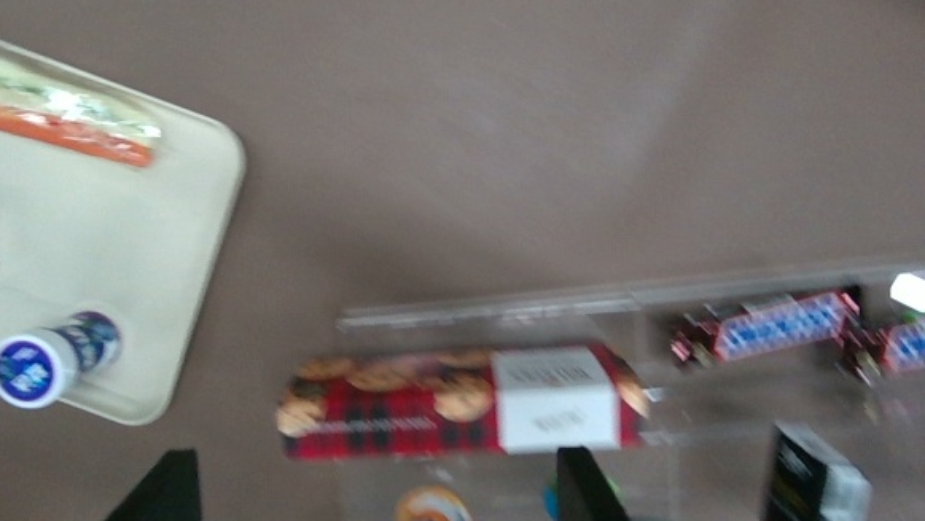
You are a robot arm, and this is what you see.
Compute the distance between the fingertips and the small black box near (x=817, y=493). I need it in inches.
13.3
